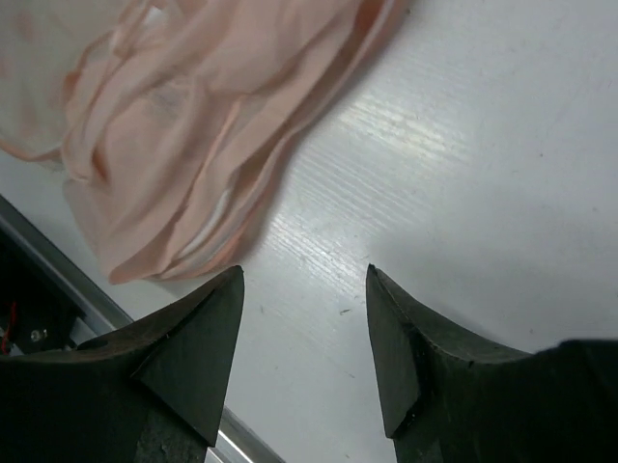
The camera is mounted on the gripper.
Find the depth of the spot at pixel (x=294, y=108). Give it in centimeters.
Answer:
Roughly 23.3 centimeters.
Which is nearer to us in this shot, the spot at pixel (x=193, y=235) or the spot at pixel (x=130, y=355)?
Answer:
The spot at pixel (x=130, y=355).
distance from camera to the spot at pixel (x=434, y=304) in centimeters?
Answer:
Roughly 20.9 centimeters.
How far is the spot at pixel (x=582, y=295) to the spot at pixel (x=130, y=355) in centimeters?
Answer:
Roughly 19.8 centimeters.
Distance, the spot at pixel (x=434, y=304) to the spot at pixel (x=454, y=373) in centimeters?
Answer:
Roughly 16.4 centimeters.
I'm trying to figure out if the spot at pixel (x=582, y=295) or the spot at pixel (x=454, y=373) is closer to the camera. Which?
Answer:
The spot at pixel (x=454, y=373).
